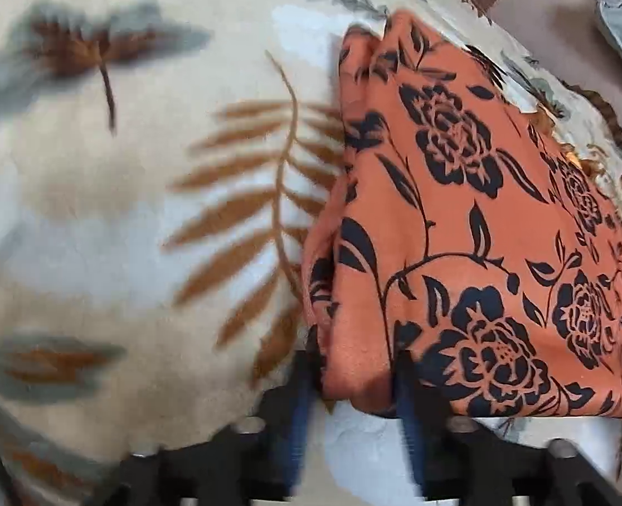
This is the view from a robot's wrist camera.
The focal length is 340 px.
Prompt: Which of the surface at (502,292) and the surface at (263,51) is at the front, depth-wise? Return JSON.
Response: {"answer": "surface at (502,292)"}

Prompt: Distance of the surface at (349,32) from the lens (centimetres)? No need to be exact. Return JSON.
Response: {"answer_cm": 20}

Prompt: Who's farther from the camera here, the surface at (542,343) or the surface at (91,153)? Return JSON.
Response: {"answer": "surface at (542,343)"}

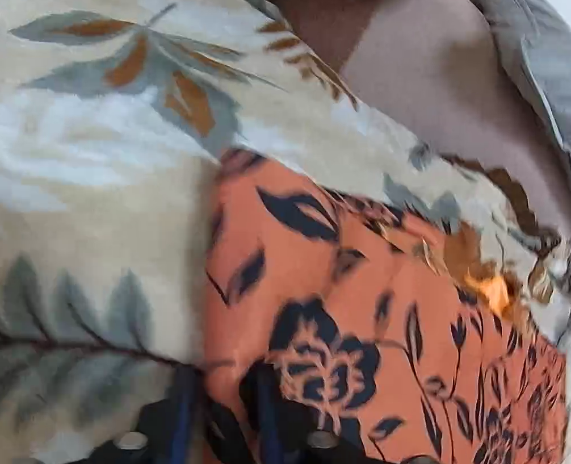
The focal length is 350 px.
Prompt: Which of the surface at (297,412) and the surface at (117,270) is at the front, depth-wise? Return JSON.
Response: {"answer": "surface at (297,412)"}

Prompt: Distance of the surface at (240,396) from the lens (centimetres)? No need to be exact. Return JSON.
Response: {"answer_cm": 10}

Prompt: Who's farther from the camera here, the surface at (309,439) or the surface at (198,392)? Return JSON.
Response: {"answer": "surface at (198,392)"}

